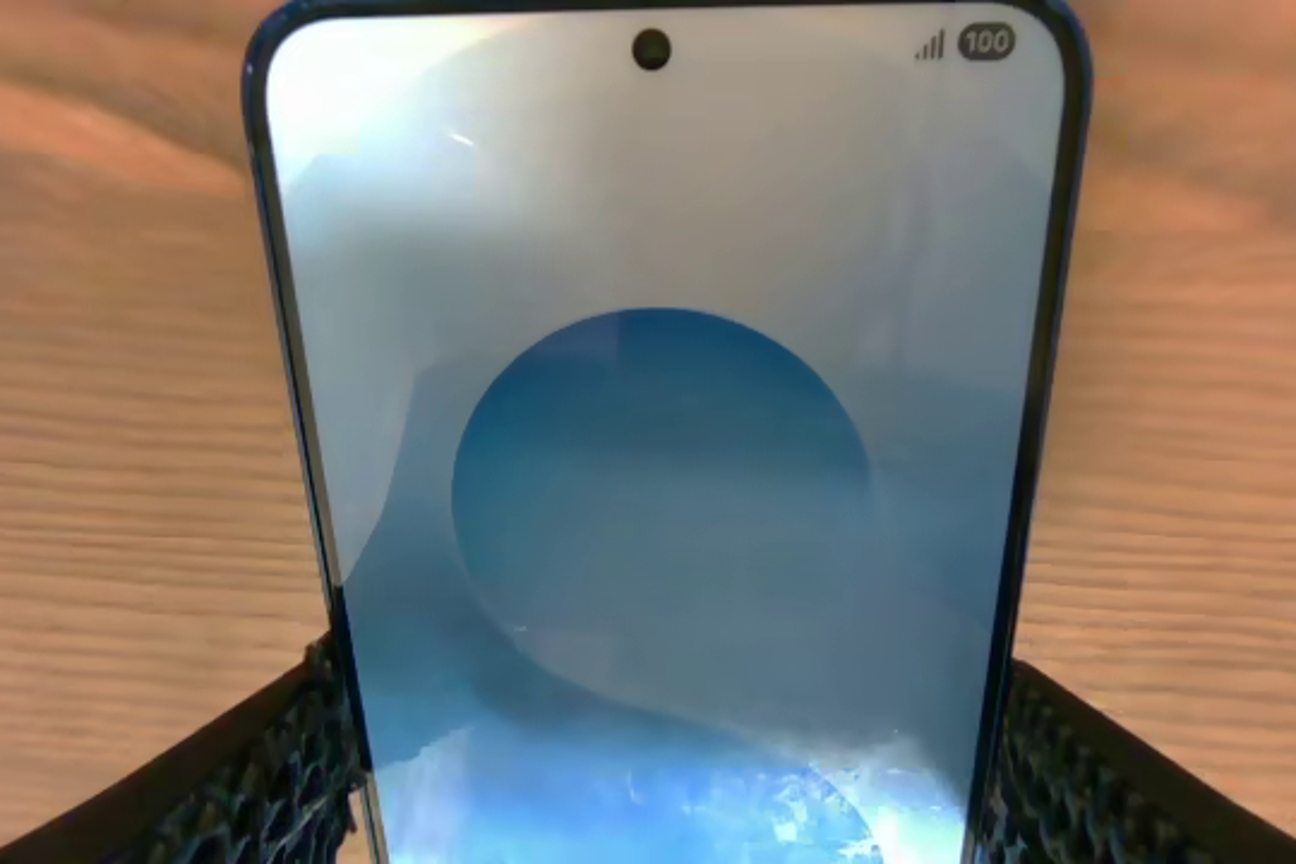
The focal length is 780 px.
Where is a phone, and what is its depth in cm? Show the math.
Pixel: (670, 229)
Edges: (298, 432), (1040, 432)
Size in pixels = 1040 − 298 = 742 px
Physical size ≈ 7.3 cm
Distance from the camera = focal length × physical size ÷ size in pixels = 780 × 7.3 ÷ 742 = 7.7 cm
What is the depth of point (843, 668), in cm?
8.4
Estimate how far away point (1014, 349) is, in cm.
7.2
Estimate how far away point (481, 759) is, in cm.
8.9
